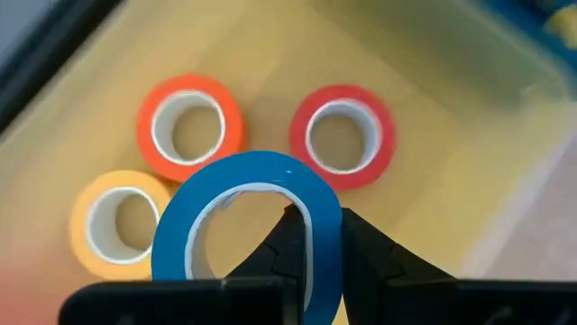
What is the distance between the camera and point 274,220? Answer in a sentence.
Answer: From where the picture was taken, point 274,220 is about 19.0 centimeters away.
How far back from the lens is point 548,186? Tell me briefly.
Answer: Point 548,186 sits 18.9 centimeters from the camera.
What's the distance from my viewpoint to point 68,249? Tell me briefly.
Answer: Judging by eye, point 68,249 is 18.5 centimeters from the camera.
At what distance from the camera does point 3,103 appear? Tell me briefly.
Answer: The z-distance from the camera to point 3,103 is 18.3 centimeters.
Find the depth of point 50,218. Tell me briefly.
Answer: From the lens, point 50,218 is about 18.7 centimeters away.
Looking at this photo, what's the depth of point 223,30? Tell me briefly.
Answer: Looking through the camera, point 223,30 is about 19.9 centimeters away.
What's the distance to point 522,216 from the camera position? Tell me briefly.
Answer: Judging by eye, point 522,216 is 18.8 centimeters from the camera.
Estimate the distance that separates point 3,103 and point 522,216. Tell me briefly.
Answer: The distance separating point 3,103 and point 522,216 is roughly 34.0 centimeters.
